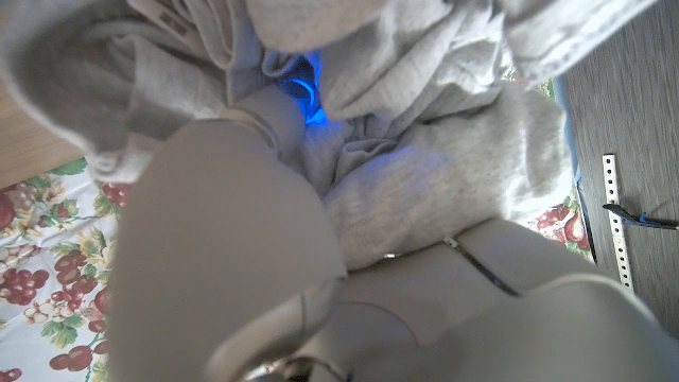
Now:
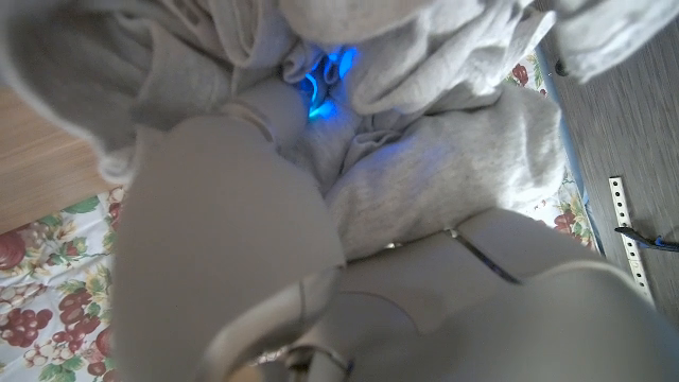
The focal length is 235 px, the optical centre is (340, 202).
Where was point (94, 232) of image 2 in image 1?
[85, 195]
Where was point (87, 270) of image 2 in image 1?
[80, 232]
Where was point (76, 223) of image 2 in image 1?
[65, 185]
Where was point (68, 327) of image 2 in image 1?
[66, 287]
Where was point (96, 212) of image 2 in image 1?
[84, 174]
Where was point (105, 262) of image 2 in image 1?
[98, 225]
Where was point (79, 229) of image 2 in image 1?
[68, 191]
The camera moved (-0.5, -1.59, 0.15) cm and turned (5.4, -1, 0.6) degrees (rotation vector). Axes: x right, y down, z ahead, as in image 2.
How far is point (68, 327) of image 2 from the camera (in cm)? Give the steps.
Match in image 1: (66, 287)
Lens distortion: small, but non-square pixels can throw off triangulation
Depth ≈ 39.1 cm
